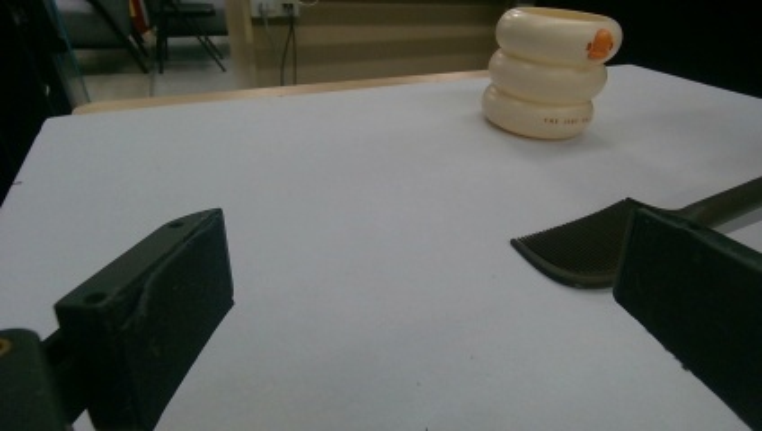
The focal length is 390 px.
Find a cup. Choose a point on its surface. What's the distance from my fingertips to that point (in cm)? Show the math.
Where the fingertips would meet: pixel (415, 222), depth ≈ 11.2 cm
Cup: pixel (550, 74), depth ≈ 32.0 cm
Forward = object depth − fingertip depth = 32.0 − 11.2 = 20.8 cm
Right of the fingertips ≈ 13.0 cm
Down from the fingertips ≈ -11.9 cm
Straight-line distance = √(forward² + right² + down²) = √(20.8² + 13.0² + (-11.9)²) = 27.3 cm
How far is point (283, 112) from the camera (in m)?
0.385
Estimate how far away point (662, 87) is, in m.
0.542
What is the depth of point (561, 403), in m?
0.148
